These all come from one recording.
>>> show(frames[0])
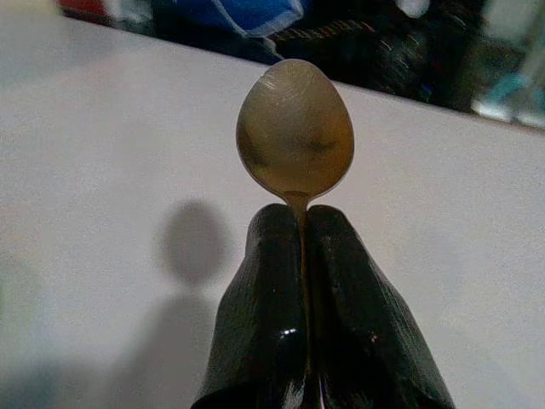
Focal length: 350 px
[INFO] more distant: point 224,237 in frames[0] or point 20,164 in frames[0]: Point 20,164 in frames[0]
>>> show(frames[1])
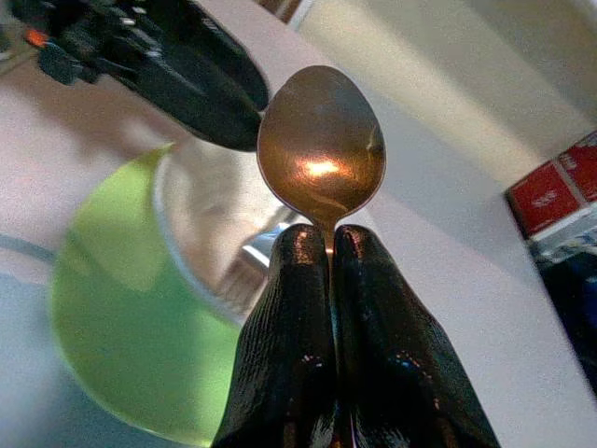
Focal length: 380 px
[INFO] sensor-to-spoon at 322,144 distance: 12.1 centimetres
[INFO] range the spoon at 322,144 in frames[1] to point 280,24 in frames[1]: 58.7 centimetres
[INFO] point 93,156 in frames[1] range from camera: 24.9 centimetres
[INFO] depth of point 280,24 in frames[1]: 62.3 centimetres
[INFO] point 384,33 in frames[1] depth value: 68.0 centimetres
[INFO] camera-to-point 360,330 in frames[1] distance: 6.4 centimetres
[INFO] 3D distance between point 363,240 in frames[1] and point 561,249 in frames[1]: 76.8 centimetres
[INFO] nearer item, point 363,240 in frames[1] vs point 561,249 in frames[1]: Point 363,240 in frames[1]
